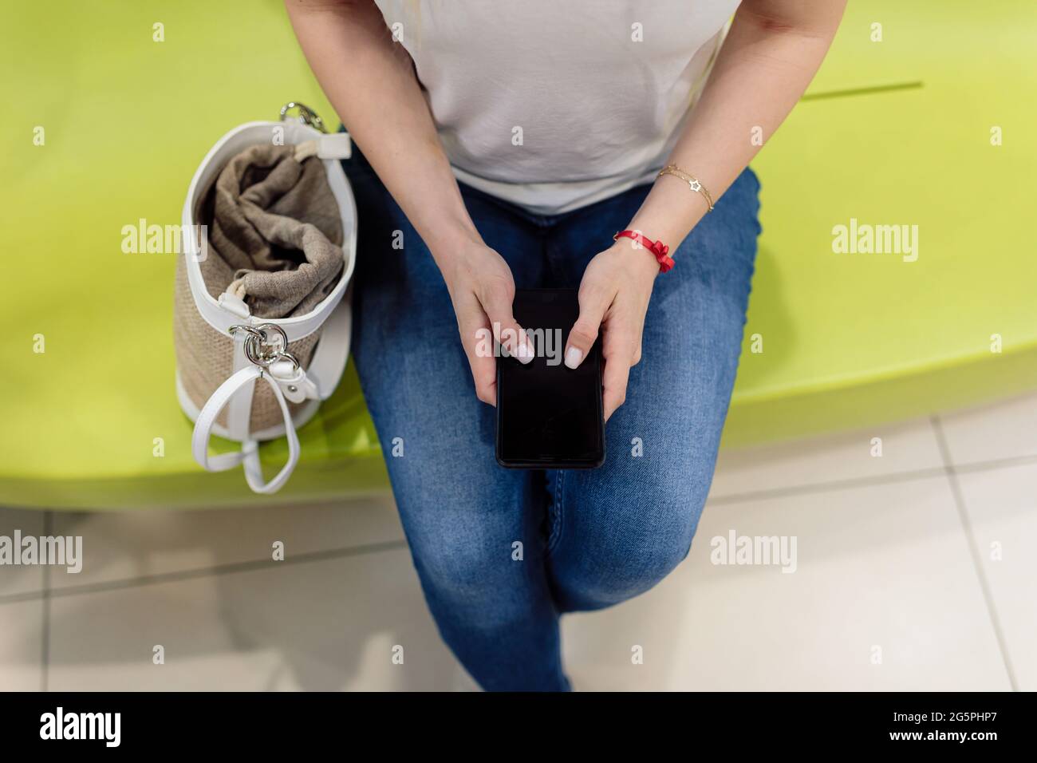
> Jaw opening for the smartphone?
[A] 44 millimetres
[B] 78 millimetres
B
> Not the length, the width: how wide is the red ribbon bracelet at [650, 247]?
10 millimetres
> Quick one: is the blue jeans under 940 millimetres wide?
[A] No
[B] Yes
B
